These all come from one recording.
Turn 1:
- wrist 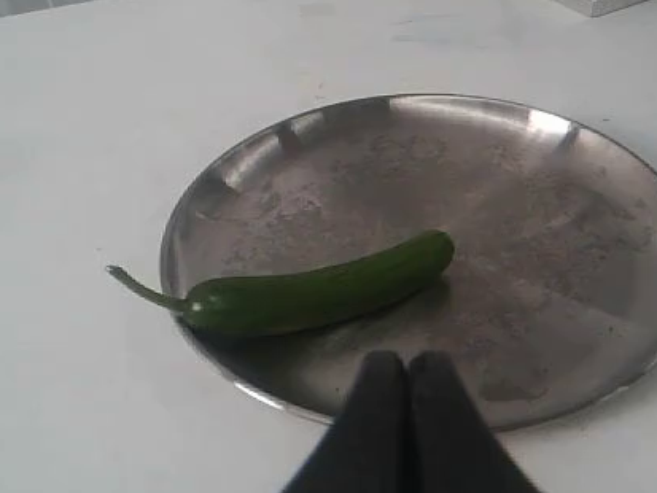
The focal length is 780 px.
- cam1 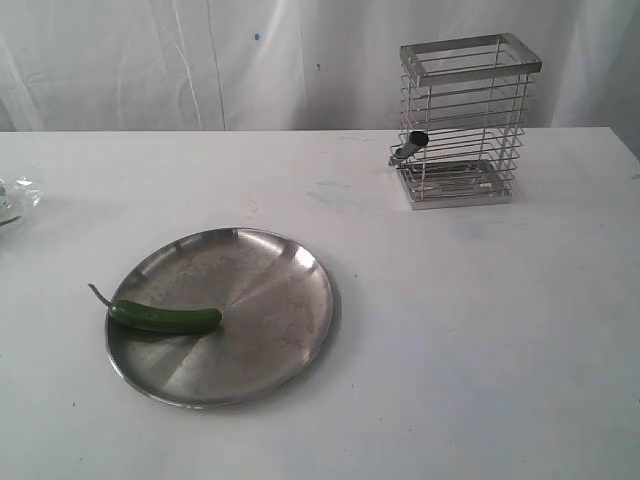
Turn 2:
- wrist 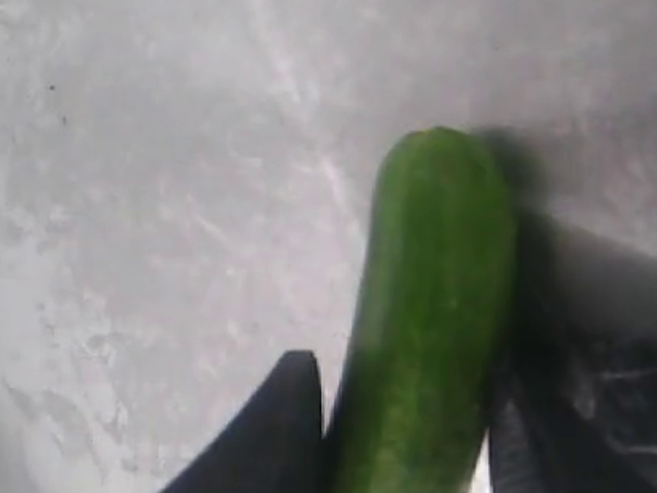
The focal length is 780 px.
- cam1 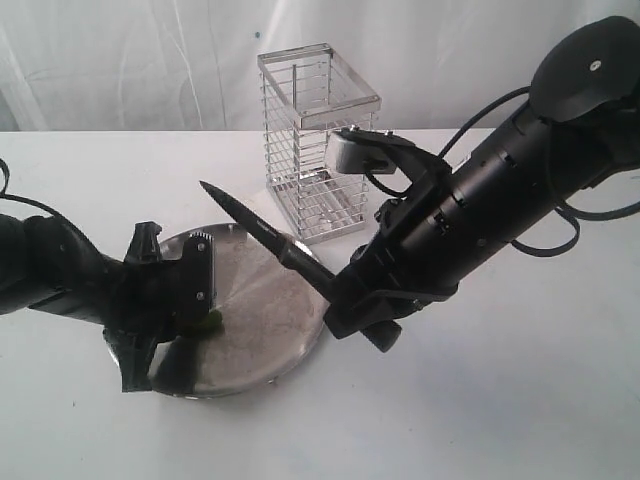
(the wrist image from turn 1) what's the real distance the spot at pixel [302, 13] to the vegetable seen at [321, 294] About 15.1 inches.
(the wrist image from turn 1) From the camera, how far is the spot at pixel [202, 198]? I'd say 16.9 inches.
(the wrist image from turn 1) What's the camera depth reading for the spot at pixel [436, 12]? About 25.3 inches from the camera.
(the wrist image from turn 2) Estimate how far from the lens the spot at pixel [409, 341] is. The depth is 4.1 inches.
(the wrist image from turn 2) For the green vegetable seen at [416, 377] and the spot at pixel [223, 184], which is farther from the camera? I'd go with the spot at pixel [223, 184].
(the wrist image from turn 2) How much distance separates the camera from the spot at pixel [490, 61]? 4.8 inches from the camera.
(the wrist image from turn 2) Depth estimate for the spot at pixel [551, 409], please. About 3.7 inches from the camera.
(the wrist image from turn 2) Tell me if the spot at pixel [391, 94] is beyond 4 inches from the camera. yes
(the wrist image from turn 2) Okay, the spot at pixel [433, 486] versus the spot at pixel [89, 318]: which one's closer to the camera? The spot at pixel [433, 486] is closest.
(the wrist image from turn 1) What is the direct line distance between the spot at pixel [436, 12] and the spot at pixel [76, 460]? I'd say 18.5 inches.
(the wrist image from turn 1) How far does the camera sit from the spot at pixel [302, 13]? Approximately 25.8 inches.
